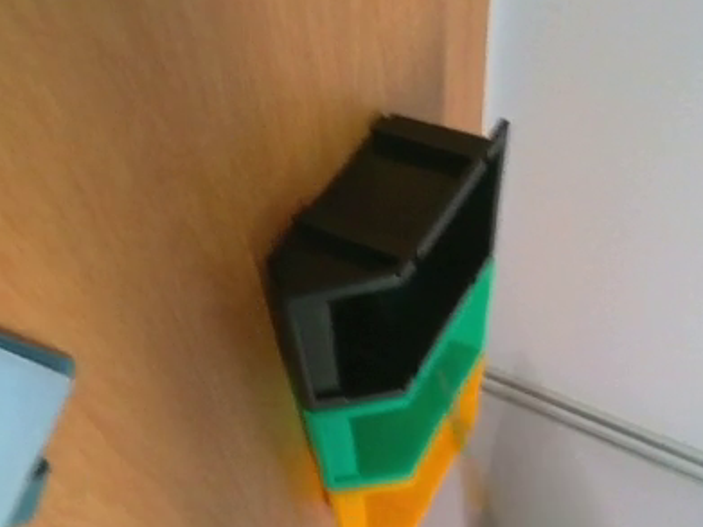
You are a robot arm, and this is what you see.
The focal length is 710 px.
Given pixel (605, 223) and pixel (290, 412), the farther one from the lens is pixel (605, 223).
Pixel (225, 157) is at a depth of 0.337 m.
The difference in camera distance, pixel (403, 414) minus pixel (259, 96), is 0.226 m.
